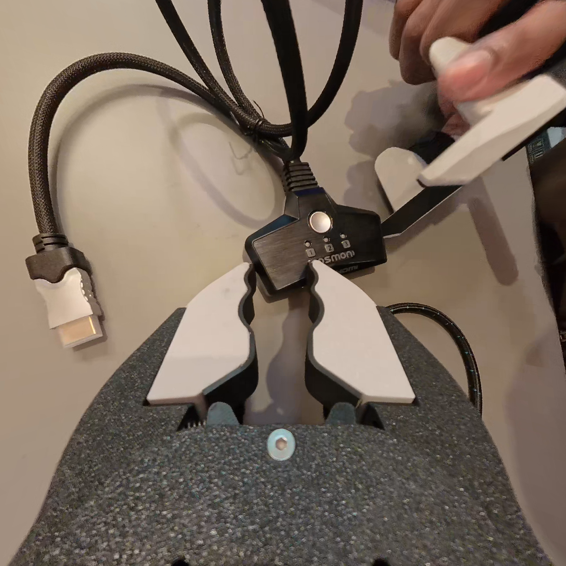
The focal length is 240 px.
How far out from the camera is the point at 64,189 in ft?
0.446

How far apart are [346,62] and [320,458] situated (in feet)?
0.483

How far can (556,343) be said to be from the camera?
0.220 meters

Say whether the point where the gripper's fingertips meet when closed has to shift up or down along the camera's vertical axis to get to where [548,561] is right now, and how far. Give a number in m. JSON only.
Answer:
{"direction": "down", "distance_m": 0.056}

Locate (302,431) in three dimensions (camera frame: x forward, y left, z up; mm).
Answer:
(52, -4, -32)

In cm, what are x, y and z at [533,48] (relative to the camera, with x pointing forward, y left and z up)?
(9.5, -10.1, 9.4)

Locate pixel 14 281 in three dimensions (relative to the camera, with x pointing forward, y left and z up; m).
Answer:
(0.121, 0.137, 0.001)

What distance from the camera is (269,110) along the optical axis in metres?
0.187

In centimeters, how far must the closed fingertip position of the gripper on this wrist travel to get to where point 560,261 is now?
28.9

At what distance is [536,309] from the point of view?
22.2 centimetres

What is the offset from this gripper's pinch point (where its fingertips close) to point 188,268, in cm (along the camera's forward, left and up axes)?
(0.2, 5.7, -0.1)

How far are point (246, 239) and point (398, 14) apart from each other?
17.2 centimetres

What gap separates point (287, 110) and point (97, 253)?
174 mm

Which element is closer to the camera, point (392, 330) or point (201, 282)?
point (392, 330)

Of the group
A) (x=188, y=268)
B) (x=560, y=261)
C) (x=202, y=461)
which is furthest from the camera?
(x=560, y=261)

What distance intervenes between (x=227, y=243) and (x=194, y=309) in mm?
74

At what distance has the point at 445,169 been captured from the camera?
0.100 m

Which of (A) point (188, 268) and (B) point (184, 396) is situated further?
(A) point (188, 268)

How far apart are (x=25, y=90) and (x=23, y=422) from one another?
18.5cm

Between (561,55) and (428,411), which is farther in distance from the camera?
(561,55)

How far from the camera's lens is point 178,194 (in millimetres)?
154

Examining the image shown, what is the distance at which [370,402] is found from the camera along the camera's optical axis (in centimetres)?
6.2

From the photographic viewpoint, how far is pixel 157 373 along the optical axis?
68mm

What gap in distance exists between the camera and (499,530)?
0.041 meters

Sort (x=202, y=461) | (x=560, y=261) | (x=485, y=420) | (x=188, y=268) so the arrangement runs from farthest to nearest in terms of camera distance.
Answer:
(x=560, y=261), (x=485, y=420), (x=188, y=268), (x=202, y=461)

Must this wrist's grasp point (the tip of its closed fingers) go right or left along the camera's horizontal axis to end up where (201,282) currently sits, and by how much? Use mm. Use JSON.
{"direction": "left", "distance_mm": 49}

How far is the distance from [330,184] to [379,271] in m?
0.079
